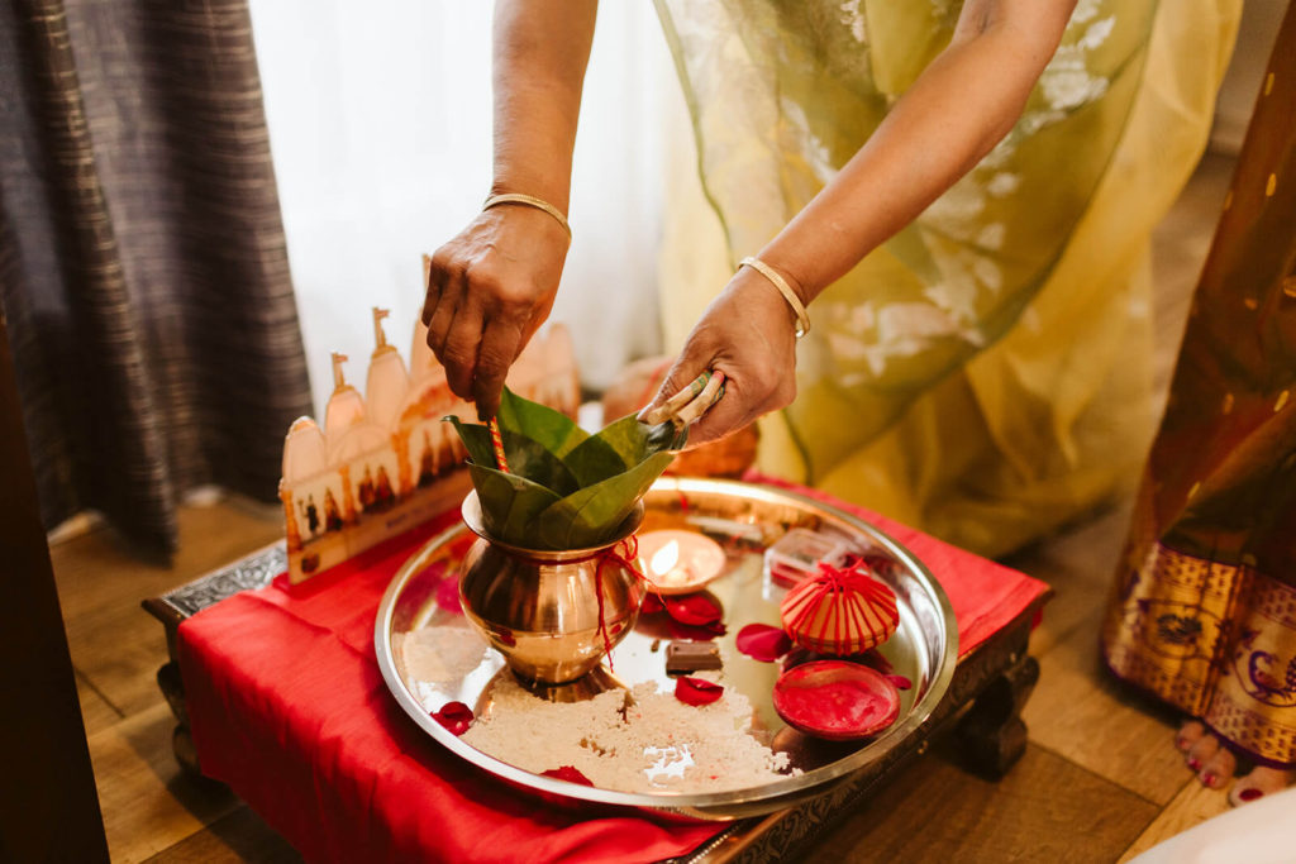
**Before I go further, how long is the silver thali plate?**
37.3 cm

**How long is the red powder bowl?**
7.7 cm

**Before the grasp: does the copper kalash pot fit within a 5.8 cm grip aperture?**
no

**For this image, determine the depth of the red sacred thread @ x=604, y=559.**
99.1 cm

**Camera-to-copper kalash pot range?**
97.0 cm

